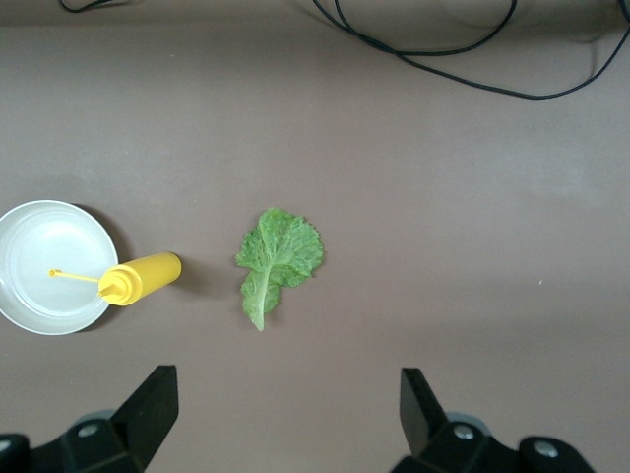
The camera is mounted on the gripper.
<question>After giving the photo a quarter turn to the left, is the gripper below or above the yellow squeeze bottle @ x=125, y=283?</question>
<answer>Above.</answer>
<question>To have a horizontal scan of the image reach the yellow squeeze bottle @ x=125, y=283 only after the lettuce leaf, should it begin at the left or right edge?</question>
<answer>Right.</answer>
